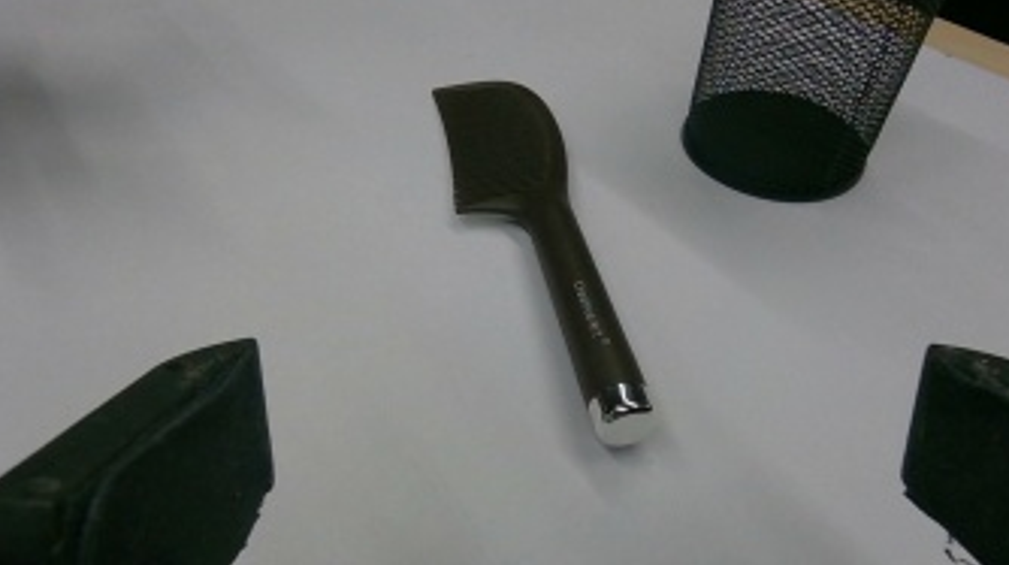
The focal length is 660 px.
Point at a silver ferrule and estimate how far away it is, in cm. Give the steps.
Location: (623, 412)
Edge pixels: (590, 415), (654, 415)
Apparent span = 654 - 590 = 64 px
Real span ≈ 1.8 cm
Depth = focal length * real span / apparent span = 660 * 1.8 / 64 = 18.6 cm
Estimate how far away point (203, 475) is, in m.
0.070
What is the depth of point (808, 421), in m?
0.206
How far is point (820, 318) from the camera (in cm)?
23.5
